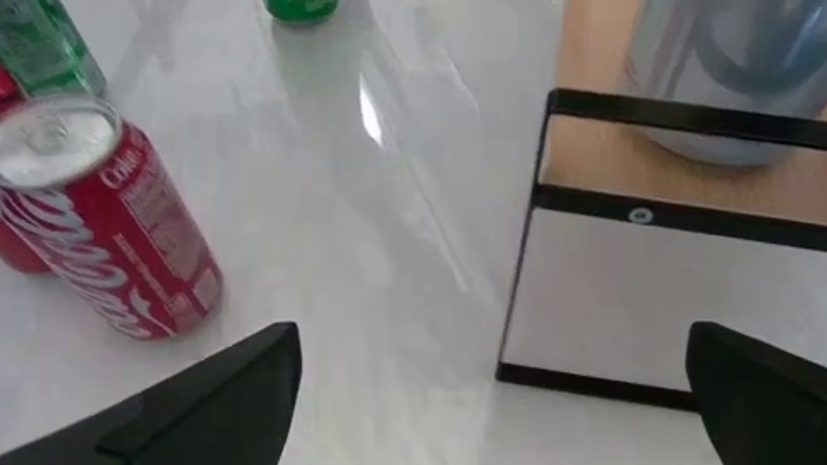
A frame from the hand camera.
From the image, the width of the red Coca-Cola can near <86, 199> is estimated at seven centimetres.
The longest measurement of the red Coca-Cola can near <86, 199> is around thirteen centimetres.
